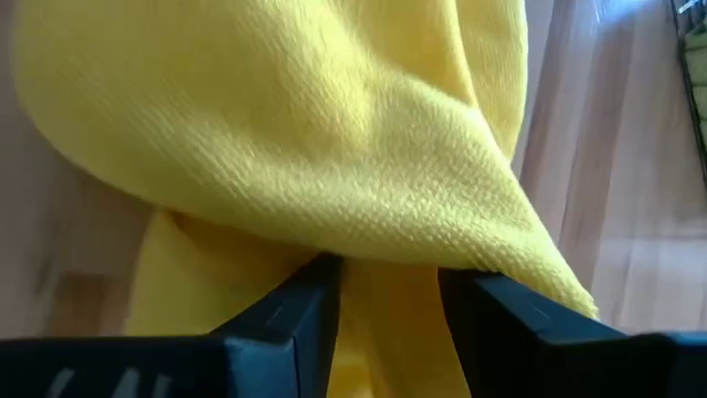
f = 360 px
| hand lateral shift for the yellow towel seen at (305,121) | Left by 2.4 centimeters. |
